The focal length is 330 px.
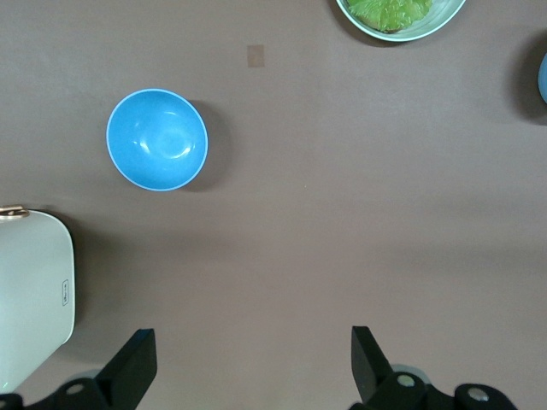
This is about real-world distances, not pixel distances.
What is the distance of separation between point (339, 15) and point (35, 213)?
1.724 ft

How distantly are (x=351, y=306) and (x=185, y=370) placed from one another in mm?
313

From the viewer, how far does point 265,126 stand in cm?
49.0

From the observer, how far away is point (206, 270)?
540 millimetres

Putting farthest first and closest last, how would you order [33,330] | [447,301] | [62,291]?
[447,301] → [62,291] → [33,330]

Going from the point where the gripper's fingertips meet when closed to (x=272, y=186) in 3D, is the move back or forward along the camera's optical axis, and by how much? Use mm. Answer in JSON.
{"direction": "forward", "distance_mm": 346}

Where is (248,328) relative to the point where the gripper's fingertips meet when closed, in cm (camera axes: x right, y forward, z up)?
(-3.7, 40.1, -14.2)

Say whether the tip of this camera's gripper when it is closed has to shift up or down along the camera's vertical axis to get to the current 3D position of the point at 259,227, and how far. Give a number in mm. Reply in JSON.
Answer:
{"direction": "up", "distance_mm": 32}

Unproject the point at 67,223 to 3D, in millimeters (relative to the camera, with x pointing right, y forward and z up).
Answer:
(-328, 518, -23)

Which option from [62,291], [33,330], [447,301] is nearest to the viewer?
[33,330]

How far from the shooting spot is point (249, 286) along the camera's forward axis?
0.547 meters

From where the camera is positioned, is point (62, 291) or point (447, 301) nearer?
point (62, 291)

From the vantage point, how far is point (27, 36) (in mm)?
456

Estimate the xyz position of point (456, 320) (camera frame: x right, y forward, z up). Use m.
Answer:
(0.312, 0.568, -0.194)

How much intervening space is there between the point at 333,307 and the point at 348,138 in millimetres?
278

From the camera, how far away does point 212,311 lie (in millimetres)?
556

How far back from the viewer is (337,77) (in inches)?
18.69

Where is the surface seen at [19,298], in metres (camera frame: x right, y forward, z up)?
(-0.318, 0.406, -0.111)

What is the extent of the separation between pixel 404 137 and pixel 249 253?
0.981 feet

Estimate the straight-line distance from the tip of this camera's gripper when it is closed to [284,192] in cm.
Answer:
35.9

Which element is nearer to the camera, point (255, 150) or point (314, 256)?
point (255, 150)

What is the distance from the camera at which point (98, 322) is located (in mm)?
558

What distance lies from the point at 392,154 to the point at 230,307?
0.359 meters

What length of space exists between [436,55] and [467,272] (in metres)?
0.346

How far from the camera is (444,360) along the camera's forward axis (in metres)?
0.586

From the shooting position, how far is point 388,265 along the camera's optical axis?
1.779ft

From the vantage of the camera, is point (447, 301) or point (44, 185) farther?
point (447, 301)
